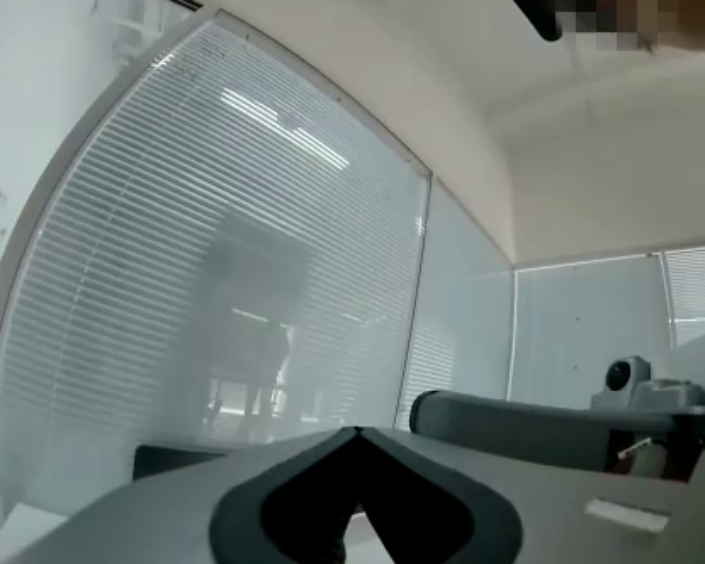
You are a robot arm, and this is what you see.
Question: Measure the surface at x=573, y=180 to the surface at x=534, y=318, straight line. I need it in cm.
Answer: 129.1 cm.

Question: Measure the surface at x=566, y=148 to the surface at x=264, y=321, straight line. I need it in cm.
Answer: 290.3 cm.

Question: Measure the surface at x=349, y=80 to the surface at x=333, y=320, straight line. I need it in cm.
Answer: 102.2 cm.

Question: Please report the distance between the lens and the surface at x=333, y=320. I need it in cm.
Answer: 80.8 cm.

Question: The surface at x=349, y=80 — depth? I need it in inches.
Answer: 38.6 in.

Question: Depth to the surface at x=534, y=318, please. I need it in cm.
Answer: 169.2 cm.

